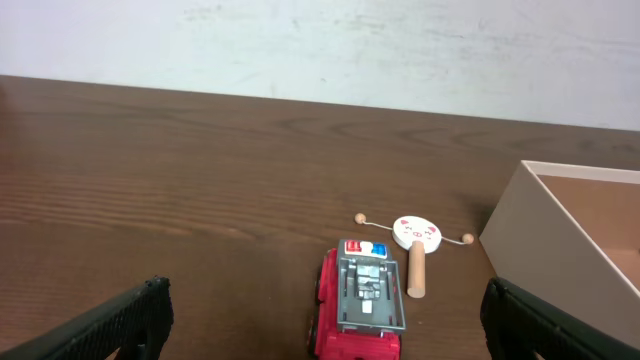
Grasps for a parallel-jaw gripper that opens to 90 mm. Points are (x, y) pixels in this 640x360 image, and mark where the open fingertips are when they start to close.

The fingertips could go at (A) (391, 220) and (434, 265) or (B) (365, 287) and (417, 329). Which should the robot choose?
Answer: A

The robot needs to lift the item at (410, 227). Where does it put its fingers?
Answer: [[379, 240], [438, 265]]

